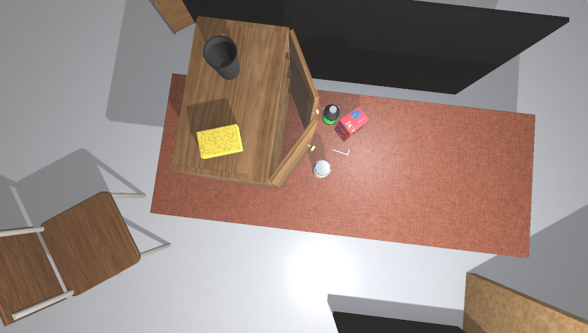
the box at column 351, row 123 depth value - 1.3 meters.
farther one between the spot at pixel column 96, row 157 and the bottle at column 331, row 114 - The spot at pixel column 96, row 157.
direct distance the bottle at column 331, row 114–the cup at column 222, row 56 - 0.6 meters.
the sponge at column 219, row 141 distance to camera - 0.9 meters.
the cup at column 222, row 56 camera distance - 0.9 meters.
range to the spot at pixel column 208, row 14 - 1.6 meters.
